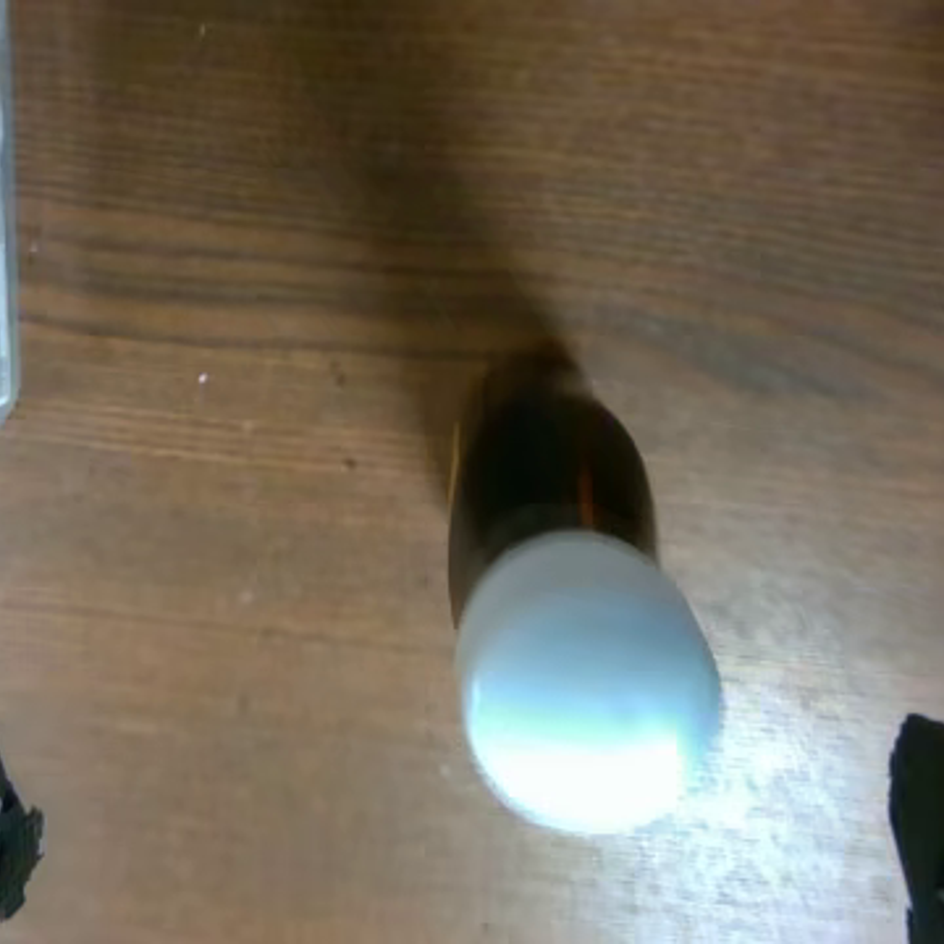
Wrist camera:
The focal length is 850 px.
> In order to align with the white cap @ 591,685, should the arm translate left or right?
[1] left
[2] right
2
